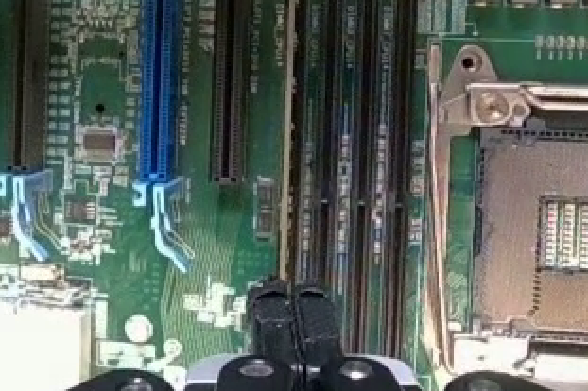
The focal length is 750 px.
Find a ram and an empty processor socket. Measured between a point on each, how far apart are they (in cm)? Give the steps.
Ram: at (290, 112), depth ≈ 21.3 cm
Empty processor socket: at (570, 225), depth ≈ 20.5 cm
Gap across the image ≈ 8.3 cm
Depth gap = 21.3 - 20.5 = 0.8 cm
Total distance = sqrt(gap across the image^2 + depth gap^2) = sqrt(8.3^2 + 0.8^2) = 8.3 cm
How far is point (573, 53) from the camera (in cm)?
20.6
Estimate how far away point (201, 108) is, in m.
0.220
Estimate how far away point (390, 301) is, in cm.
21.0
